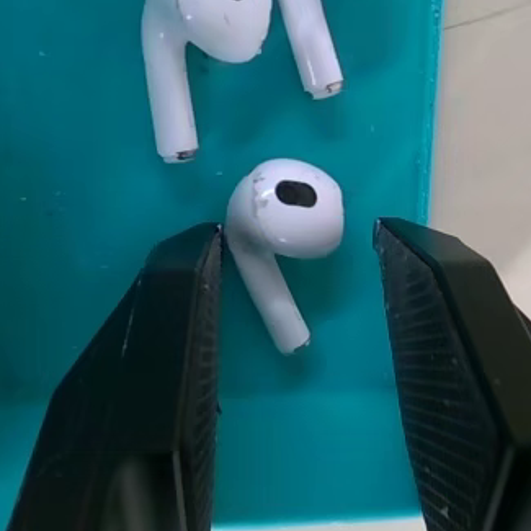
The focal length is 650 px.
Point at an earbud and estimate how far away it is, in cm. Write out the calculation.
Position in the image: (286, 206)
Endpoints: (258, 308), (303, 163)
Apparent size = √((303 − 258)² + (308 − 163)²) = 152 px
Physical size ≈ 2.6 cm
Distance from the camera = focal length × physical size ÷ apparent size = 650 × 2.6 ÷ 152 = 11.1 cm
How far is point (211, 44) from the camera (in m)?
0.10
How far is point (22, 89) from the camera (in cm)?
10.7
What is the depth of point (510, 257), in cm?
13.4
